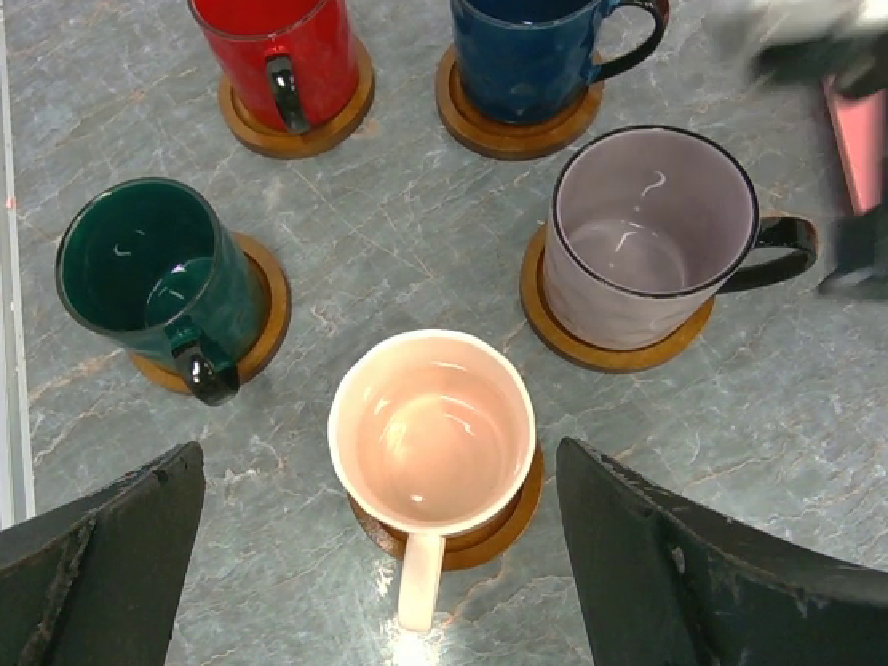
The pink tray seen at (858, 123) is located 0.403 m from the end effector's fingertips.
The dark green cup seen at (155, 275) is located 0.285 m from the end effector's fingertips.
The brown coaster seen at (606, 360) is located 0.241 m from the end effector's fingertips.
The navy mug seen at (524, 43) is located 0.279 m from the end effector's fingertips.
